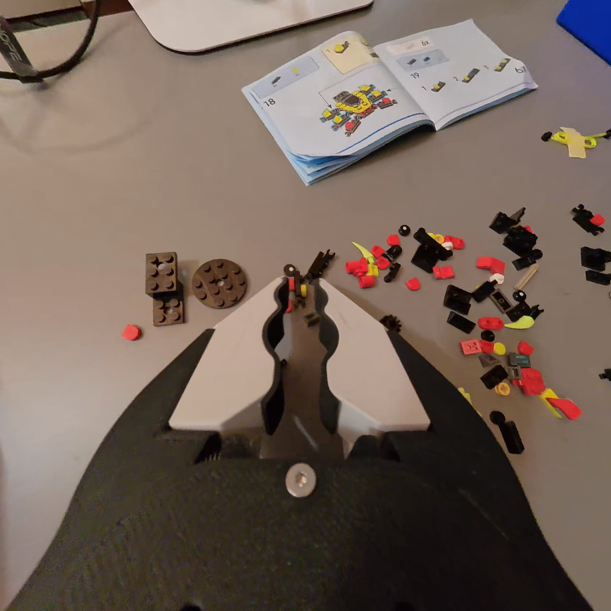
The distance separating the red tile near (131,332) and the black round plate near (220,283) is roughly 5 centimeters.
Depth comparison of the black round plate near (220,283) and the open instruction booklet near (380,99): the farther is the open instruction booklet.
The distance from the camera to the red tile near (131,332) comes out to 14 centimeters.
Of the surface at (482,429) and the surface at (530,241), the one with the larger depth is the surface at (530,241).
